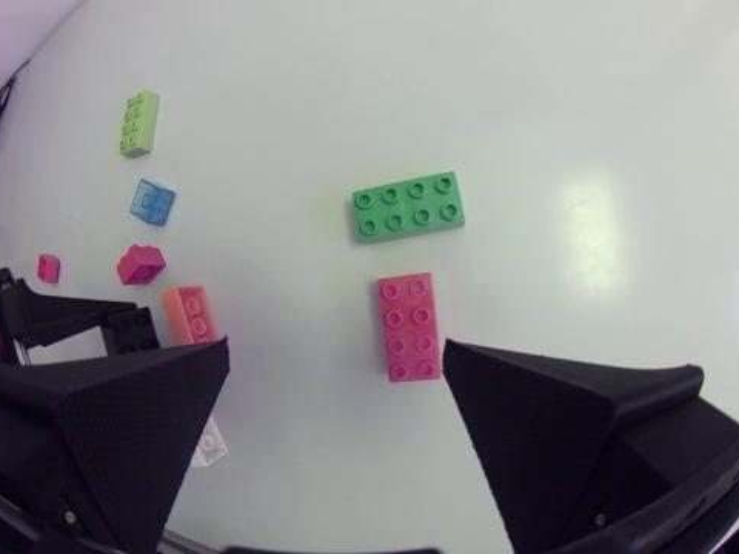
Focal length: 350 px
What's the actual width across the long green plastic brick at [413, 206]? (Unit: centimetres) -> Best guess: 3 cm.
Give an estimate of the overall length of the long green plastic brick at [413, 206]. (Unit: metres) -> close to 0.06 m
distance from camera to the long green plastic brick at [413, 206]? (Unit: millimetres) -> That's 198 mm.
